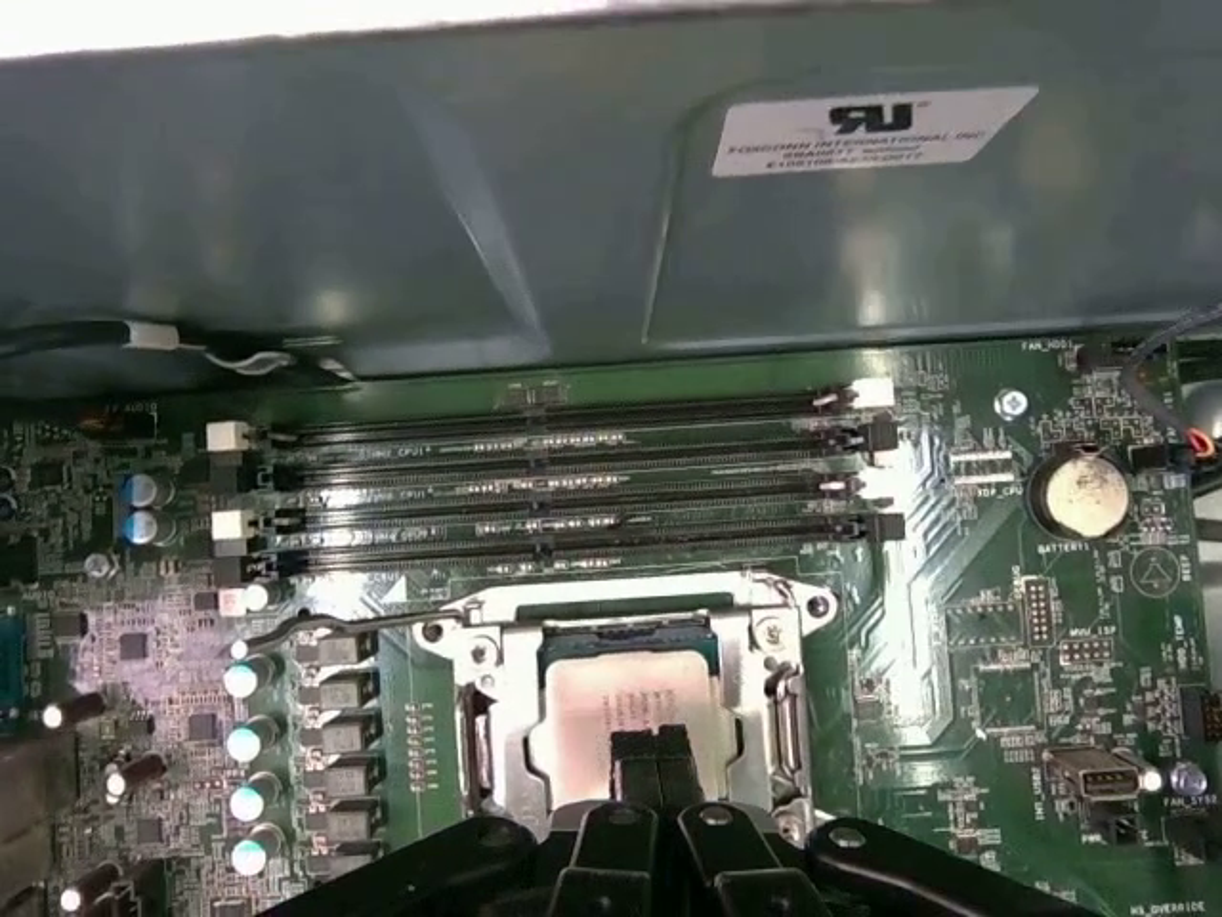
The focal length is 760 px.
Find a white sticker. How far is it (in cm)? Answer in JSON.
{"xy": [913, 128], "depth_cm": 7.7}
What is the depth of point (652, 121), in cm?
7.2
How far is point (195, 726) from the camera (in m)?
0.184
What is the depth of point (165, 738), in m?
0.185
